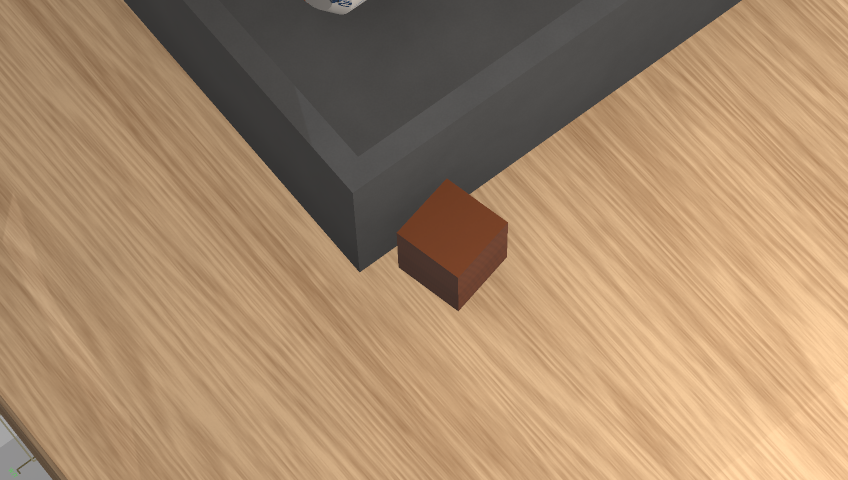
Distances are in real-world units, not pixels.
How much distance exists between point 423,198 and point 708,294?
13.0 cm

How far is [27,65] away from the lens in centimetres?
114.6

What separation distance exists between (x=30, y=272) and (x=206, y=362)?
3.52 inches

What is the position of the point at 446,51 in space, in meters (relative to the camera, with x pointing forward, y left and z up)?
(1.142, -0.010, 0.085)

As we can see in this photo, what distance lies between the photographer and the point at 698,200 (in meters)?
1.110

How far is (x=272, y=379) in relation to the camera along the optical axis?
1075mm

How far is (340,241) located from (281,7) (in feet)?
0.415

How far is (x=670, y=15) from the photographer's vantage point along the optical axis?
1.112 metres

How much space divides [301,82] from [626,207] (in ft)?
0.516

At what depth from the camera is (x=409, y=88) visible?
113.4 centimetres

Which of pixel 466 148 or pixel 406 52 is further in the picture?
pixel 406 52

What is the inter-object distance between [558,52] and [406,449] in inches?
7.03

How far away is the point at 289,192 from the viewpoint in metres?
1.115

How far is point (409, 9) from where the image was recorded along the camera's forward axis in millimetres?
1152

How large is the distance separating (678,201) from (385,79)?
14.3 centimetres

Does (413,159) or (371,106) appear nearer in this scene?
(413,159)

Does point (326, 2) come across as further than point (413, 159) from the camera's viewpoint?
Yes

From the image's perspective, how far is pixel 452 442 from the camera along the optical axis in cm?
106.1

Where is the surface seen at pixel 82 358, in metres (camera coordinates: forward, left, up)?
(1.081, 0.146, -0.051)

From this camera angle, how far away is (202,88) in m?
1.135

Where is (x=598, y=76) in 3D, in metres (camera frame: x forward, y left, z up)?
(1.110, -0.077, 0.072)
